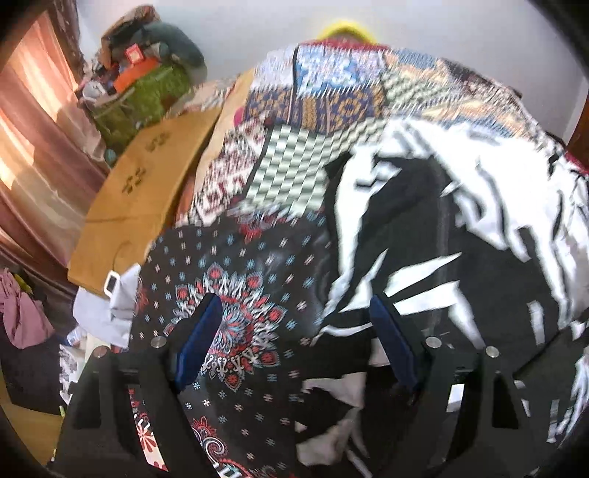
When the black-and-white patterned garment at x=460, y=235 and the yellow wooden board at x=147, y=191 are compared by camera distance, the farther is the yellow wooden board.
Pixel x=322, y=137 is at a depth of 0.351 metres.
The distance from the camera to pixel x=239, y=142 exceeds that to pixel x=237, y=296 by 0.155 metres.
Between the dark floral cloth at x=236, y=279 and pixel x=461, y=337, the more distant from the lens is the dark floral cloth at x=236, y=279.
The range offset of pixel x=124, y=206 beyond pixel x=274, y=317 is 0.208 metres.
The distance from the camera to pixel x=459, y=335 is 0.111 metres.
